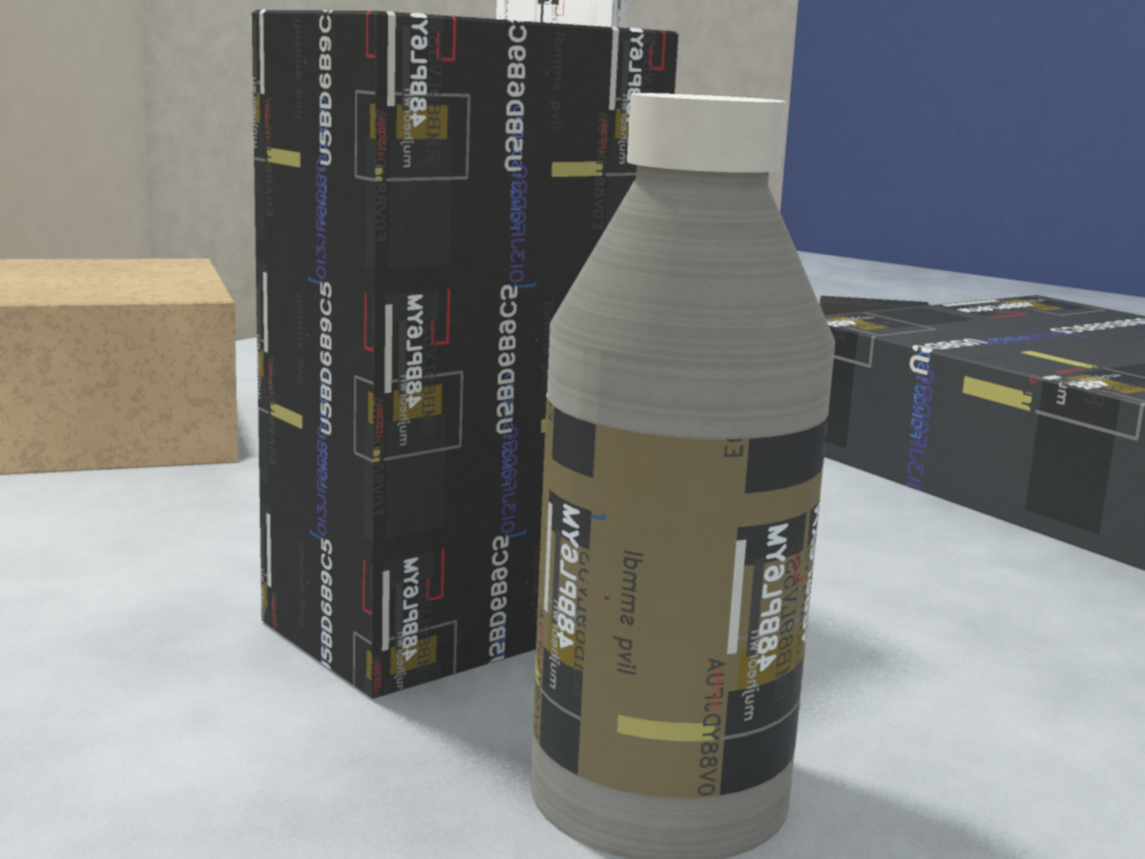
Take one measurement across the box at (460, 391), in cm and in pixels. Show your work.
Real span ≈ 16.4 cm
Edge pixels: (458, 672), (465, 16)
Apparent span = √((465 − 458)² + (672 − 16)²) = 656 px
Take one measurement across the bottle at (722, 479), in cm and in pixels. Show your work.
Real span ≈ 5.5 cm
Edge pixels: (544, 471), (820, 484)
Apparent span = √((820 − 544)² + (484 − 471)²) = 276 px
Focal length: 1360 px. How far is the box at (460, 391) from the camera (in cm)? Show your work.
Distance = focal length × real span / apparent span = 1360 × 16.4 / 656 = 34.0 cm
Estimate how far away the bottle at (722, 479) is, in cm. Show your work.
Distance = focal length × real span / apparent span = 1360 × 5.5 / 276 = 27.1 cm
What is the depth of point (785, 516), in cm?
26.4
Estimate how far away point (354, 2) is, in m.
4.264
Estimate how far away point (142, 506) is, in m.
0.473
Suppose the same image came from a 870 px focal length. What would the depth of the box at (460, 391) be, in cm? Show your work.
Distance = focal length × real span / apparent span = 870 × 16.4 / 656 = 21.7 cm
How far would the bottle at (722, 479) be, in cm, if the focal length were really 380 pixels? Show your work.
Distance = focal length × real span / apparent span = 380 × 5.5 / 276 = 7.6 cm
